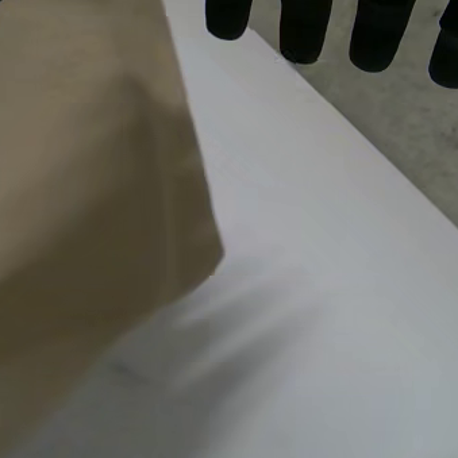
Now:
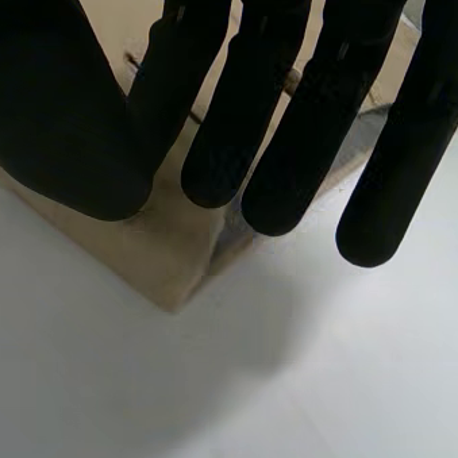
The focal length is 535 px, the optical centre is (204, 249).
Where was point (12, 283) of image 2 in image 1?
out of view
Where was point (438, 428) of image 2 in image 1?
out of view
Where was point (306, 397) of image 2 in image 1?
out of view
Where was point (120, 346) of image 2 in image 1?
out of view
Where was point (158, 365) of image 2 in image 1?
out of view
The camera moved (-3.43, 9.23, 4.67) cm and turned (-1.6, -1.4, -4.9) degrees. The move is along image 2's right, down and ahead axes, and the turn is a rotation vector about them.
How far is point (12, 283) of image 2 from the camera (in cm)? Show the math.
In image 1: out of view, so can't triangulate
Estimated depth ≈ 12.2 cm
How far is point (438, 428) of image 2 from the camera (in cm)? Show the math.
In image 1: out of view, so can't triangulate
Estimated depth ≈ 17.6 cm
